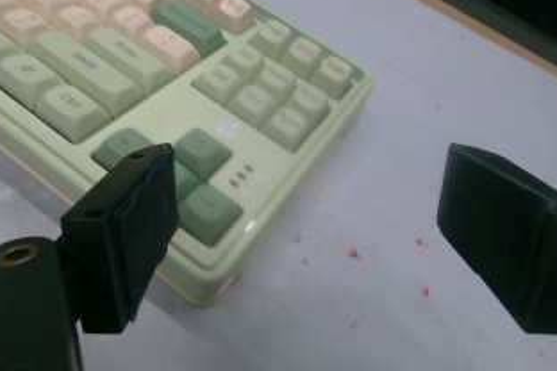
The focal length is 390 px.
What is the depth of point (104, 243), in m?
0.065
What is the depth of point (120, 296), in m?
0.068
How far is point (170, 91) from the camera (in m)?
0.173
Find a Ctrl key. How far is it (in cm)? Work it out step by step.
Location: (68, 111)
Edges: (45, 93), (93, 130)
Size in the image = √((93 − 45)² + (130 − 93)²) = 61 px
Actual size ≈ 2.2 cm
Depth = focal length × actual size / size in the image = 390 × 2.2 / 61 = 14.1 cm
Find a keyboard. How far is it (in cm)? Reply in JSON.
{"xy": [88, 47], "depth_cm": 17.3}
